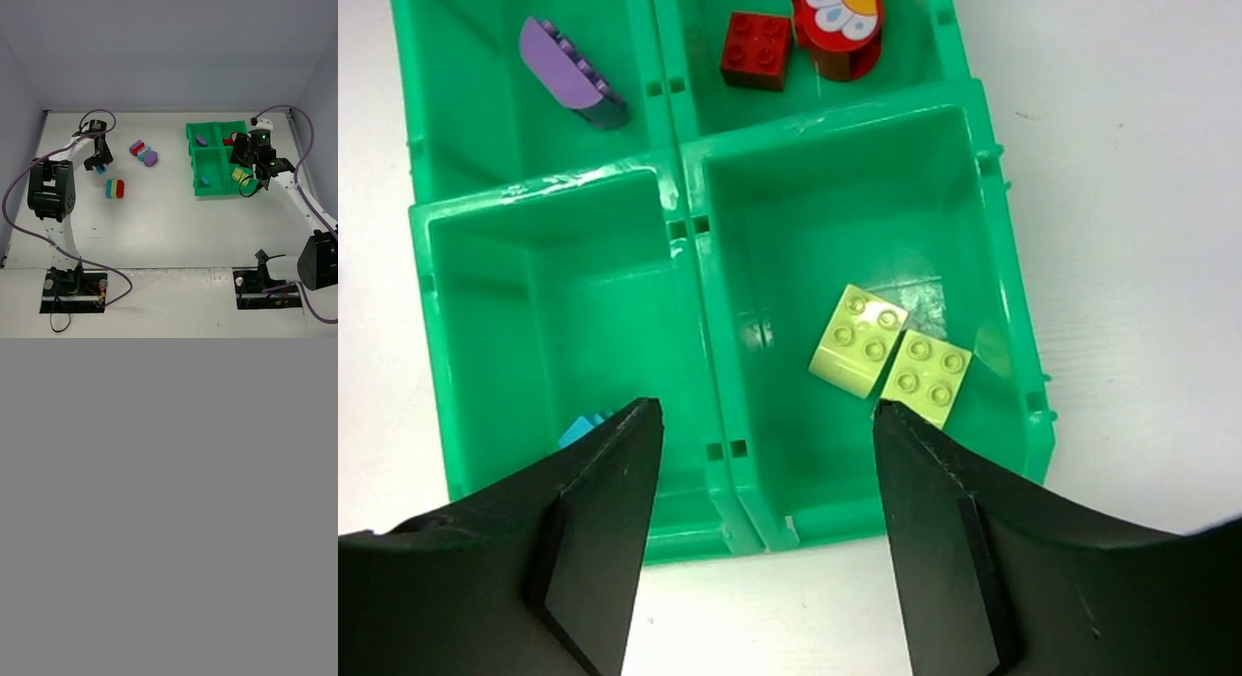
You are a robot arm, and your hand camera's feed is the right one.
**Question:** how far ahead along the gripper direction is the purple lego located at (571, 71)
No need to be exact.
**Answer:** 22 cm

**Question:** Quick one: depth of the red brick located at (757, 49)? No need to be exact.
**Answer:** 31 cm

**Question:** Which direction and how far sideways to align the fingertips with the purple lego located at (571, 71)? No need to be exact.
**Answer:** 10 cm left

